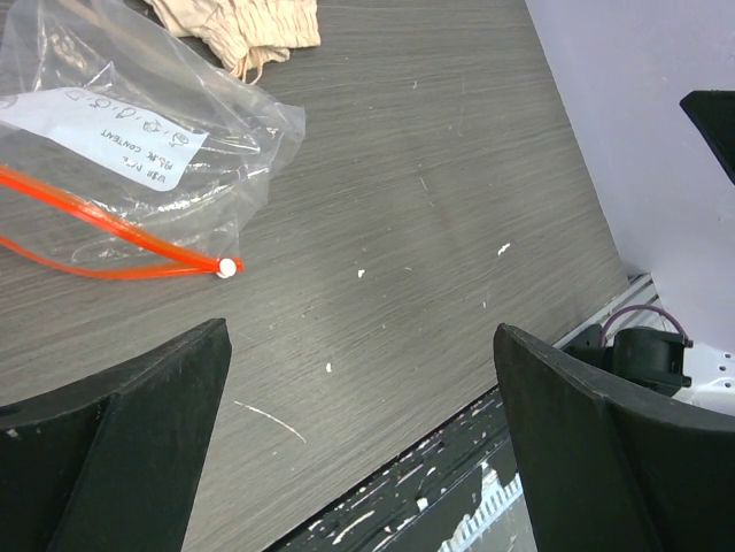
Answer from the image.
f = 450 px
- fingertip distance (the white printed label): 241 millimeters.
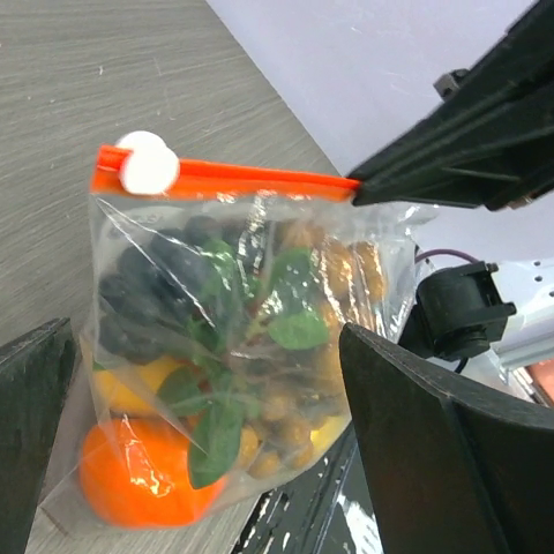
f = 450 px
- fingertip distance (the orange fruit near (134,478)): 116 millimeters.
